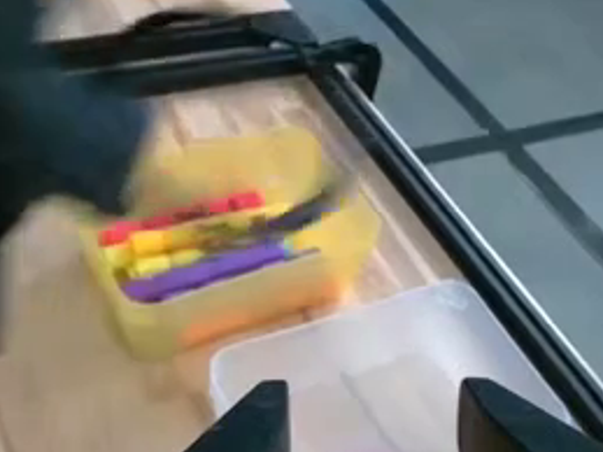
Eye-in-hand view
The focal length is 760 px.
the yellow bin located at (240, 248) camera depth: 0.5 metres.
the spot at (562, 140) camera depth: 2.3 metres.
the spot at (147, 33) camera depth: 0.7 metres.
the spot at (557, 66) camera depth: 2.6 metres.
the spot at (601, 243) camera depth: 2.0 metres.
